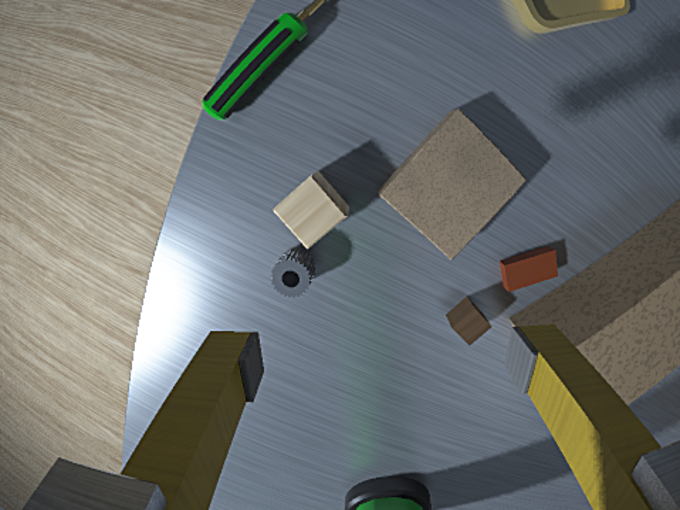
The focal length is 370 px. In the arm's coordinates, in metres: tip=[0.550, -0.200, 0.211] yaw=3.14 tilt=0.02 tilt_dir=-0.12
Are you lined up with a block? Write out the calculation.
Block: at (313, 209)
Spot straight below the gripper: (374, 237)
Offset right in the image ≈ -0.036 m
Offset up in the image ≈ 0.024 m
Image right, in the arm's axes = (cos(yaw), sin(yaw)) = (cos(3.14), sin(3.14)) = (-1.000, 0.002)
Image up, in the arm's axes = (-sin(yaw), cos(yaw)) = (-0.002, -1.000)
Move = offset right × image right + offset up × image up = -0.036 × (-1.000, 0.002) + 0.024 × (-0.002, -1.000) = (0.036, -0.024) m
Target = tip + move = (0.550, -0.200) + (0.036, -0.024) = (0.586, -0.224) m
Length of the move = √(0.036² + (-0.024)²) = 0.043 m
Lined up (within 0.02 m)? 0.043 ≥ 0.02, so no
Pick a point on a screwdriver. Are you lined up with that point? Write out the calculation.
Screwdriver: at (256, 63)
Spot straight below the gripper: (374, 237)
Offset right in the image ≈ -0.067 m
Offset up in the image ≈ 0.111 m
Image right, in the arm's axes = (cos(yaw), sin(yaw)) = (cos(3.14), sin(3.14)) = (-1.000, 0.002)
Image up, in the arm's axes = (-sin(yaw), cos(yaw)) = (-0.002, -1.000)
Move = offset right × image right + offset up × image up = -0.067 × (-1.000, 0.002) + 0.111 × (-0.002, -1.000) = (0.067, -0.111) m
Target = tip + move = (0.550, -0.200) + (0.067, -0.111) = (0.617, -0.311) m
Length of the move = √(0.067² + (-0.111)²) = 0.130 m
Lined up (within 0.02 m)? 0.130 ≥ 0.02, so no
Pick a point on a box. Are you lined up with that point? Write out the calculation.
Box: at (452, 183)
Spot straight below the gripper: (374, 237)
Offset right in the image ≈ 0.044 m
Offset up in the image ≈ 0.038 m
Image right, in the arm's axes = (cos(yaw), sin(yaw)) = (cos(3.14), sin(3.14)) = (-1.000, 0.002)
Image up, in the arm's axes = (-sin(yaw), cos(yaw)) = (-0.002, -1.000)
Move = offset right × image right + offset up × image up = 0.044 × (-1.000, 0.002) + 0.038 × (-0.002, -1.000) = (-0.044, -0.038) m
Target = tip + move = (0.550, -0.200) + (-0.044, -0.038) = (0.506, -0.238) m
Length of the move = √((-0.044)² + (-0.038)²) = 0.058 m
Lined up (within 0.02 m)? 0.058 ≥ 0.02, so no
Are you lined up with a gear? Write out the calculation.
Gear: at (290, 279)
Spot straight below the gripper: (374, 237)
Offset right in the image ≈ -0.056 m
Offset up in the image ≈ -0.025 m
Image right, in the arm's axes = (cos(yaw), sin(yaw)) = (cos(3.14), sin(3.14)) = (-1.000, 0.002)
Image up, in the arm's axes = (-sin(yaw), cos(yaw)) = (-0.002, -1.000)
Move = offset right × image right + offset up × image up = -0.056 × (-1.000, 0.002) + (-0.025) × (-0.002, -1.000) = (0.056, 0.025) m
Target = tip + move = (0.550, -0.200) + (0.056, 0.025) = (0.606, -0.175) m
Length of the move = √(0.056² + 0.025²) = 0.061 m
Lined up (within 0.02 m)? 0.061 ≥ 0.02, so no
